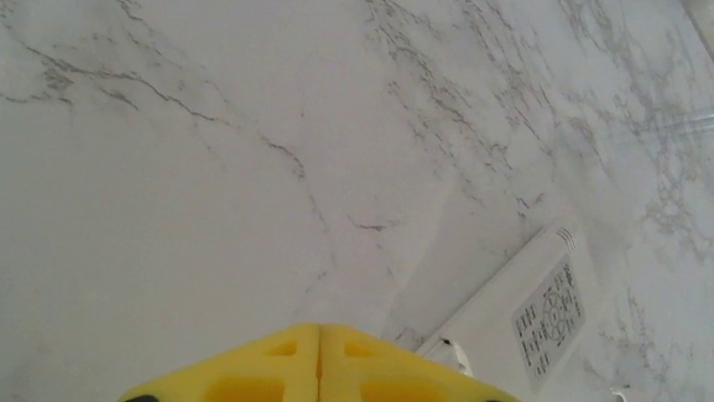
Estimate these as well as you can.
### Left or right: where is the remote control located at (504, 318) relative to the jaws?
right

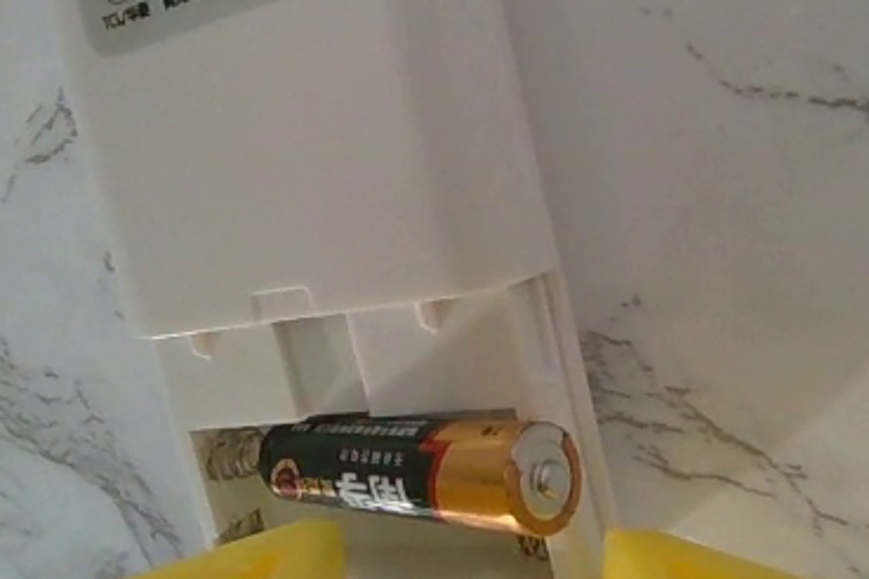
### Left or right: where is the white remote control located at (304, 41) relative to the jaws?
left

